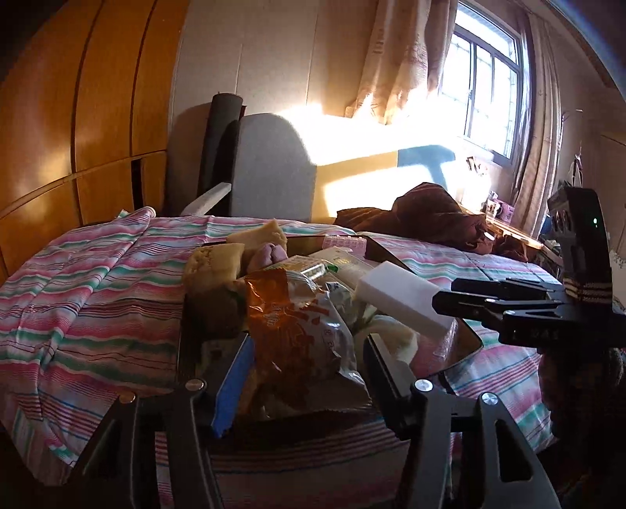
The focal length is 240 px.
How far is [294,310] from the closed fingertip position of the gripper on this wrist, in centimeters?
2.4

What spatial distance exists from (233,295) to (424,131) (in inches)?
51.47

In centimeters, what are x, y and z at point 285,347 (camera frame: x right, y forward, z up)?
(-1.4, 13.7, -4.4)

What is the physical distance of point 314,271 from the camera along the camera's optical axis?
0.660ft

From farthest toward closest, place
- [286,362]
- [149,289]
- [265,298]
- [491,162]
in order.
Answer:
1. [491,162]
2. [149,289]
3. [265,298]
4. [286,362]

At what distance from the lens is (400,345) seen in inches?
7.23

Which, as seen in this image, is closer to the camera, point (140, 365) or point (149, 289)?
point (140, 365)

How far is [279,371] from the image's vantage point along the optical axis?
0.135 meters

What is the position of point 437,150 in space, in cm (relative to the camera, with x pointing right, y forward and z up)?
(65.5, 97.4, 62.6)

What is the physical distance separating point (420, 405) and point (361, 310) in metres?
0.145

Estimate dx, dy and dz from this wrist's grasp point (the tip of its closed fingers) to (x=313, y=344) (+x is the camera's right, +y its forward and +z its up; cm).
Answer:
(0.4, 0.5, -0.6)

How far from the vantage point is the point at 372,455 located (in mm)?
144

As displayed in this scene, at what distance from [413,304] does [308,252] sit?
212mm

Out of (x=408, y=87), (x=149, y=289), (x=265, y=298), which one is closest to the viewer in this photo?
(x=265, y=298)

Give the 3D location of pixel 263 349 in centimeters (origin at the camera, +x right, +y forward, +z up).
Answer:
(-2.7, 14.0, -4.6)

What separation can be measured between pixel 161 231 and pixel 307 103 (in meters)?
1.056

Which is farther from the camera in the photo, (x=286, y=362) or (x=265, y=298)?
(x=265, y=298)

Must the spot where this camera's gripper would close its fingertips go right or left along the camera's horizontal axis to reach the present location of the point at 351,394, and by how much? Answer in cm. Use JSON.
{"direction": "right", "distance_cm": 2.7}

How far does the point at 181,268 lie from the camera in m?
0.339

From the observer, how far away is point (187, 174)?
1.169 metres

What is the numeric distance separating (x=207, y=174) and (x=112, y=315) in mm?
974

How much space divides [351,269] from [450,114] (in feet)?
5.351

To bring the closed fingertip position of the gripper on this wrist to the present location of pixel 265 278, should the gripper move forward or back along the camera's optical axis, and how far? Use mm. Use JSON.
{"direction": "forward", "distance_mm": 54}

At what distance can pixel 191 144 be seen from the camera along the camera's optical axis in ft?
3.605

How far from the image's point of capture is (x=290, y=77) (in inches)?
37.91

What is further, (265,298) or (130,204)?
(130,204)

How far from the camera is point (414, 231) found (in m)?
0.594
